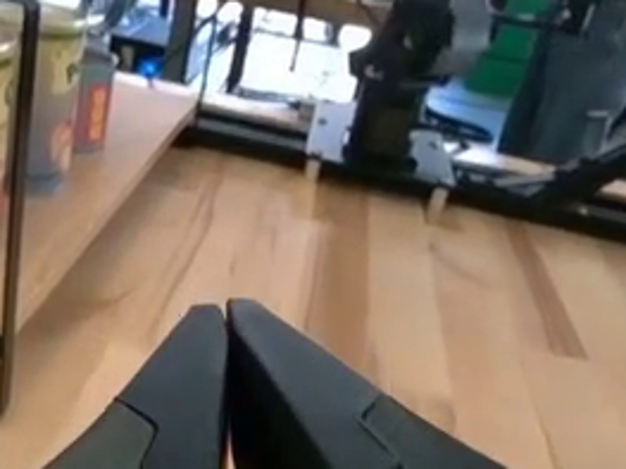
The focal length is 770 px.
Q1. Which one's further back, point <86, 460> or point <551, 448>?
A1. point <551, 448>

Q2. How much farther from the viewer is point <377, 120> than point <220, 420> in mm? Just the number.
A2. 604

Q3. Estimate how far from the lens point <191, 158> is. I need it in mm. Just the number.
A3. 648

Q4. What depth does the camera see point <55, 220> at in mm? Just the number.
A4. 397

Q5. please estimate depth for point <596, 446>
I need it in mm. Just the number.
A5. 422

